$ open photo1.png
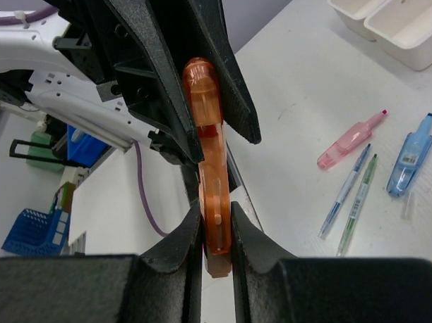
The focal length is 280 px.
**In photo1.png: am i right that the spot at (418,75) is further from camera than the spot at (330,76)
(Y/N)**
N.

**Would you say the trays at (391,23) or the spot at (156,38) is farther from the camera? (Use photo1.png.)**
trays at (391,23)

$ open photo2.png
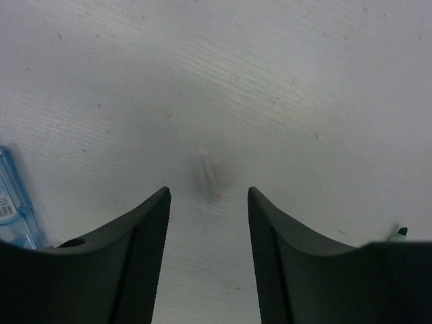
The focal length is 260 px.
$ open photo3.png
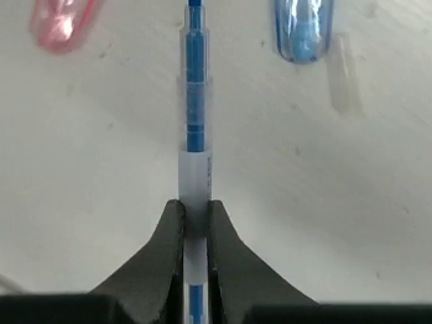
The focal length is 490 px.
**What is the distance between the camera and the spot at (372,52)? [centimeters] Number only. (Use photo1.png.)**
43

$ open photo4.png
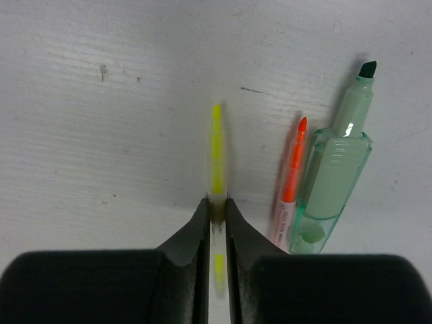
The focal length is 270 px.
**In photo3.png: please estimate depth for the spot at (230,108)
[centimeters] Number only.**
21

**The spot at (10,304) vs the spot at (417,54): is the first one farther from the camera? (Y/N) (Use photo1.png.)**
N.

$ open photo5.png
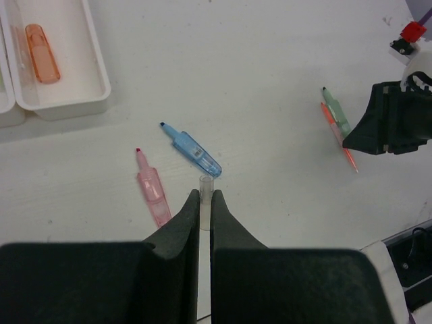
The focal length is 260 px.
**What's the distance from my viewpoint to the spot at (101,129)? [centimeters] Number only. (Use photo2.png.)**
17

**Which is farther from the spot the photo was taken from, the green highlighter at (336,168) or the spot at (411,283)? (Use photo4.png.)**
green highlighter at (336,168)

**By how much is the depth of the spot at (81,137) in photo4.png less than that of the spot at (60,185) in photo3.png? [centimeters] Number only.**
10

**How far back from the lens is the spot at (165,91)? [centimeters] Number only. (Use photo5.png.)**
40

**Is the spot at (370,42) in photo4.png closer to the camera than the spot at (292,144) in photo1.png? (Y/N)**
Y.

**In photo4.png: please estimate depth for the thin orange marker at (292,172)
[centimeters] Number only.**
13

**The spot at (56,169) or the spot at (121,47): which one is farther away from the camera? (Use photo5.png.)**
spot at (121,47)

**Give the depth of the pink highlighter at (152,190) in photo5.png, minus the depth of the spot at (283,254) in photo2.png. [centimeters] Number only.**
28

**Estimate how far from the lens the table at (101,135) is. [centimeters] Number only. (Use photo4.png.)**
13

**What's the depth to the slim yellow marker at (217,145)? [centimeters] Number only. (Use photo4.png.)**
13

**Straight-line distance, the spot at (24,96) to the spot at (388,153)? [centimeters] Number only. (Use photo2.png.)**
25

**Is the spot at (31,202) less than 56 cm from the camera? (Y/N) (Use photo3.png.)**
Y.

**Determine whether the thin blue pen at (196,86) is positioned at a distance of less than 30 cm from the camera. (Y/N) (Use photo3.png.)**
Y.

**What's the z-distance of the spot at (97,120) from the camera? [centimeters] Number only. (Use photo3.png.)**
22

